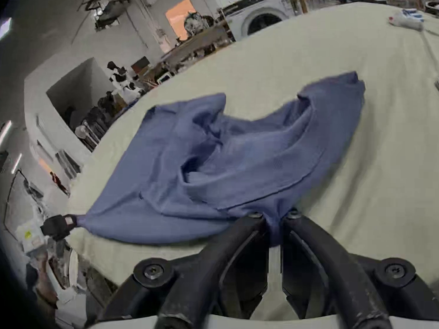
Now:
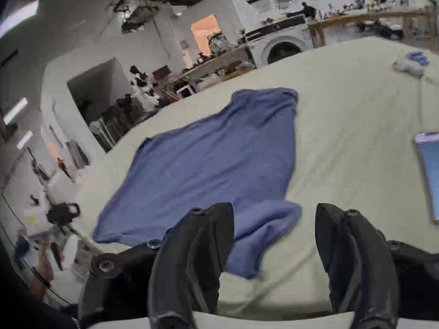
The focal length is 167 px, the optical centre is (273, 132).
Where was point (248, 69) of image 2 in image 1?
[227, 44]
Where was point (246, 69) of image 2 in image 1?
[226, 45]
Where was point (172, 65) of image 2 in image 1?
[151, 55]
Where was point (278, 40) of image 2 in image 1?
[257, 13]
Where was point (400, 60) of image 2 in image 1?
[396, 15]
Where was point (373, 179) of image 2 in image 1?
[406, 131]
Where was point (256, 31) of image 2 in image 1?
[233, 5]
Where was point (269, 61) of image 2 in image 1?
[249, 32]
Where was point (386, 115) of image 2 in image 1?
[396, 63]
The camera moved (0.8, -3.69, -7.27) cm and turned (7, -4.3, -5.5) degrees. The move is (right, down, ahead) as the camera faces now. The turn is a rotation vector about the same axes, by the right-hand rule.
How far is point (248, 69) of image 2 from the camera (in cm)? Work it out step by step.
Same point in image 1: (227, 44)
Lens distortion: too large to triangulate
Depth by eye ≈ 196.7 cm
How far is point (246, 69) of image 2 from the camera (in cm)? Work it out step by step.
Same point in image 1: (226, 45)
Lens distortion: too large to triangulate
Depth by eye ≈ 202.9 cm
